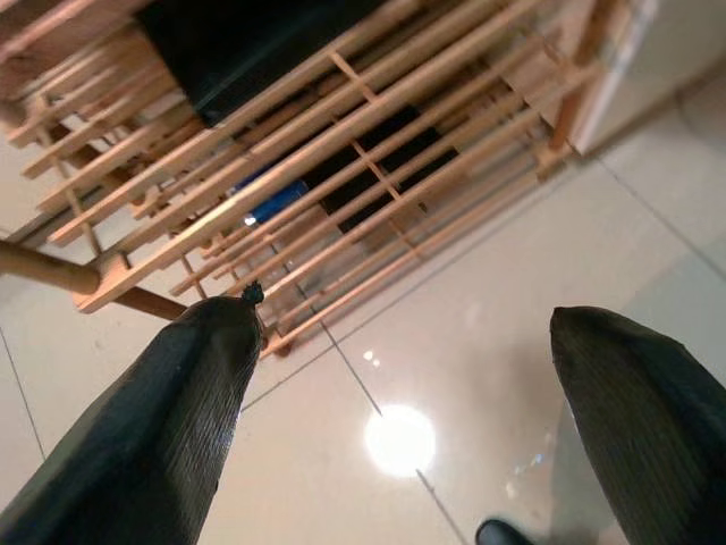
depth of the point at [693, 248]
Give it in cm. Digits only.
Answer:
70.4
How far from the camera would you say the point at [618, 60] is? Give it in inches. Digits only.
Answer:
20.8
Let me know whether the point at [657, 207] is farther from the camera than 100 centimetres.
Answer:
No
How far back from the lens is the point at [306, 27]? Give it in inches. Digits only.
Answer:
14.0
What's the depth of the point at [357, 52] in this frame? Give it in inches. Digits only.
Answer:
15.7
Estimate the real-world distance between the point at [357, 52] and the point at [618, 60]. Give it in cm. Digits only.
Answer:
33.0
